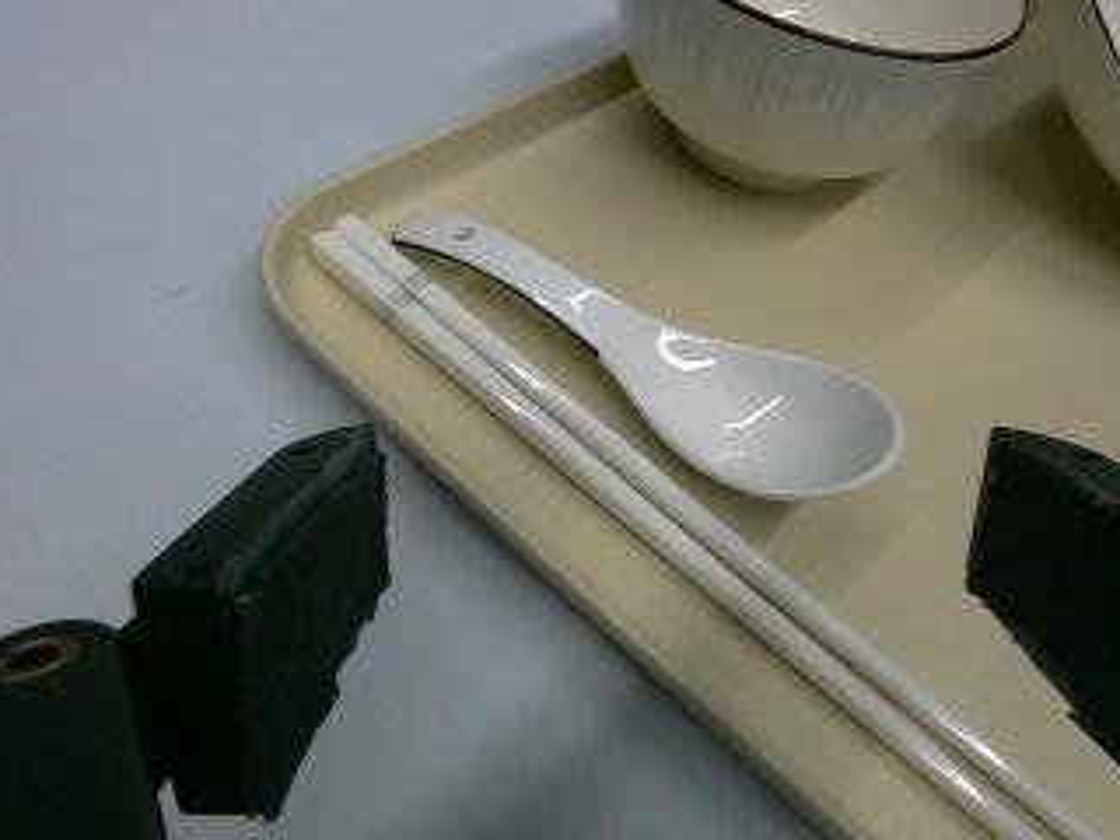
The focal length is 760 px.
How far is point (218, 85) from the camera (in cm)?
23.7
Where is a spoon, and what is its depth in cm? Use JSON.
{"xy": [775, 421], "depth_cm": 17.7}
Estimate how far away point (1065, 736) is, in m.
0.154
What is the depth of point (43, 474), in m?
0.154
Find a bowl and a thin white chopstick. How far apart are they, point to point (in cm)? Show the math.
Bowl: pixel (806, 89), depth: about 19.3 cm
Thin white chopstick: pixel (351, 271), depth: about 19.0 cm
Gap across the image: about 12.4 cm
Depth gap = 19.3 - 19.0 = 0.3 cm
Total distance = sqrt(gap across the image^2 + depth gap^2) = sqrt(12.4^2 + 0.3^2) = 12.4 cm
